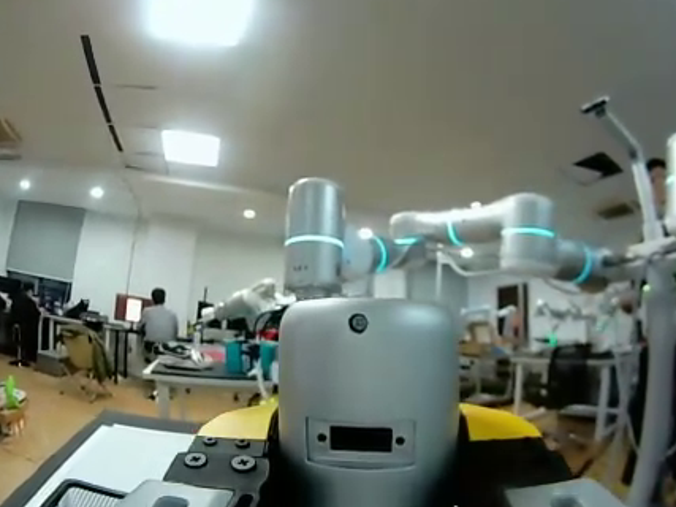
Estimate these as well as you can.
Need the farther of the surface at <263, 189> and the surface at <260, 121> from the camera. The surface at <263, 189> is farther.
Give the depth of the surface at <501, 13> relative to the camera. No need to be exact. Somewhere near 1.3 metres.
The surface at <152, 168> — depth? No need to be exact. Its depth is about 3.4 metres.
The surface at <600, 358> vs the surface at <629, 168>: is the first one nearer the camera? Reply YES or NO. YES.
